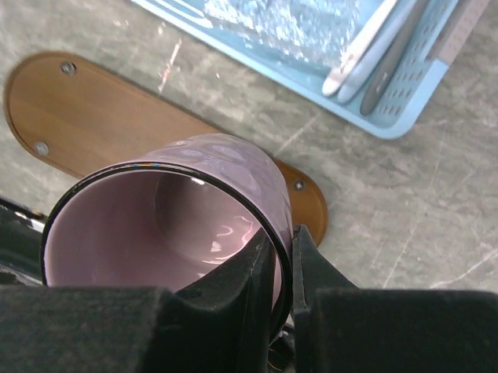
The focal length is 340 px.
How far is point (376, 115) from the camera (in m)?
0.295
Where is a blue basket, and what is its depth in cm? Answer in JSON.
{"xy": [389, 122], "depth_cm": 25.5}
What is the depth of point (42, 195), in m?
0.341
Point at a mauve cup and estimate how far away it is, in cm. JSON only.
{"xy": [155, 219], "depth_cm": 17.3}
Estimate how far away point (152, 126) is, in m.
0.300
